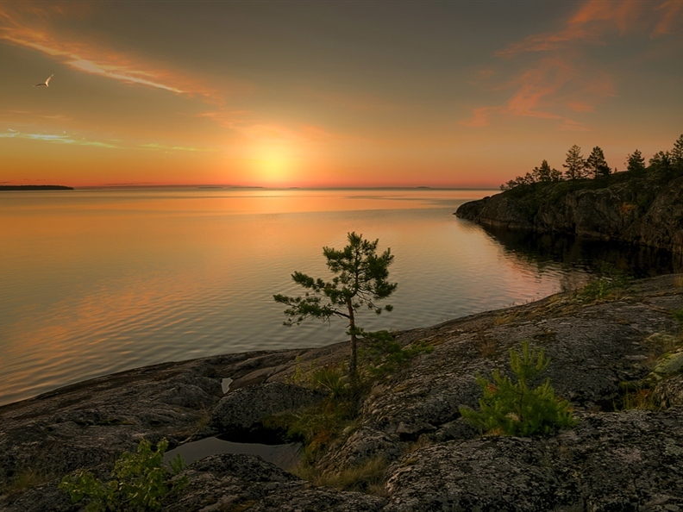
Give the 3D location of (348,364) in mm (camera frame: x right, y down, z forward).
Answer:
(366, 5631, 20744)

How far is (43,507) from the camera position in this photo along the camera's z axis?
319 inches

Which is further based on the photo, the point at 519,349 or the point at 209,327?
the point at 209,327

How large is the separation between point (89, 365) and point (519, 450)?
28824mm

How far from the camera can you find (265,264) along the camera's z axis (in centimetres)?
6164

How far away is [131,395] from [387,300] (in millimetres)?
26901

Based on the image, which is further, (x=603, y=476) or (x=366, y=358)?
(x=366, y=358)

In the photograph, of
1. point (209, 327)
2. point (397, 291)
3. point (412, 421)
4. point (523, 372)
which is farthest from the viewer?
point (397, 291)

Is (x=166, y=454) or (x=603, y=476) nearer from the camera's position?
(x=603, y=476)

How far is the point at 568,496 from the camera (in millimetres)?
6332

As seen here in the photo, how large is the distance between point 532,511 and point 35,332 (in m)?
38.1

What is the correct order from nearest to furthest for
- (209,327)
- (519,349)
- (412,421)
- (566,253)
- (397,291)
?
(412,421), (519,349), (209,327), (397,291), (566,253)

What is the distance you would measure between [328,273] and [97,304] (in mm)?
26951

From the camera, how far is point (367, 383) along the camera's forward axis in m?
17.5

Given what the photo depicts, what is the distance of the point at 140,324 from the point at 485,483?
34325 millimetres

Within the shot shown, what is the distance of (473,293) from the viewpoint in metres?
45.4

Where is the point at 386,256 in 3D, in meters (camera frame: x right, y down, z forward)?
(2.10, 0.04, 18.72)

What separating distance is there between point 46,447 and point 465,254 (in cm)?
6632

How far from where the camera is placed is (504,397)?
27.1ft

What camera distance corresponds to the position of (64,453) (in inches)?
476

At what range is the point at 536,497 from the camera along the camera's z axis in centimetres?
637

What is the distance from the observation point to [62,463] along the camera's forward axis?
11.7m

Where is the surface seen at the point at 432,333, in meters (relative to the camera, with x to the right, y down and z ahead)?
(5.88, 5.03, 26.19)
